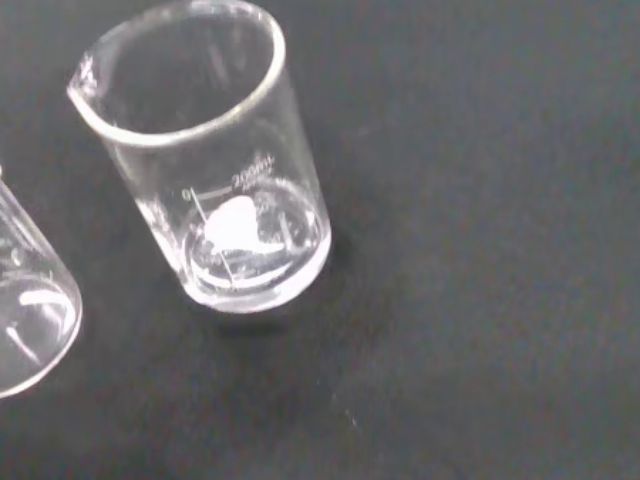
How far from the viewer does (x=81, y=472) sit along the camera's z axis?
11.60 inches

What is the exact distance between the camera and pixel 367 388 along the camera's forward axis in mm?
295

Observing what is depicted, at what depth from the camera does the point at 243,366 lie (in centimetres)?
30.9

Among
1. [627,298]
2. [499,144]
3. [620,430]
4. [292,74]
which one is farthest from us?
[292,74]

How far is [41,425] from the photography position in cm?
30.9

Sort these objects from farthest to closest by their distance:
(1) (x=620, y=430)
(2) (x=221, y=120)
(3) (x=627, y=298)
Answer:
(3) (x=627, y=298), (1) (x=620, y=430), (2) (x=221, y=120)

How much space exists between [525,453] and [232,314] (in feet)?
0.383

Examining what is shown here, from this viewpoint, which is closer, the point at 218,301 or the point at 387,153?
the point at 218,301

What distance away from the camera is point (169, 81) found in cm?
29.5

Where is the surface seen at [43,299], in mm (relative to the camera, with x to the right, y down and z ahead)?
(-100, 22, 316)

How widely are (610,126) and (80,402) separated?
0.230 meters

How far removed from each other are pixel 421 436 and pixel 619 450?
6.0 centimetres

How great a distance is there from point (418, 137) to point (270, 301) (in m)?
0.099

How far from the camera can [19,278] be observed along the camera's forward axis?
302 mm

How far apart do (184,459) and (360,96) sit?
0.178m

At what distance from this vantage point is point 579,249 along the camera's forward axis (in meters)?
0.315

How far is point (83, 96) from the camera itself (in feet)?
0.880

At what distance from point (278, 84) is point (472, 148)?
0.126m

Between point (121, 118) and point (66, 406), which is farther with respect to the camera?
point (66, 406)

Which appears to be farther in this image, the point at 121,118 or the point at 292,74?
the point at 292,74

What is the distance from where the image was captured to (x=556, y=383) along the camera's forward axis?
11.20 inches

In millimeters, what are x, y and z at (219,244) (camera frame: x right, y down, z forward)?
(-33, 1, 289)

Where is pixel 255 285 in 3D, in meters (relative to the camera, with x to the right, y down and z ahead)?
(-0.023, 0.016, 0.309)
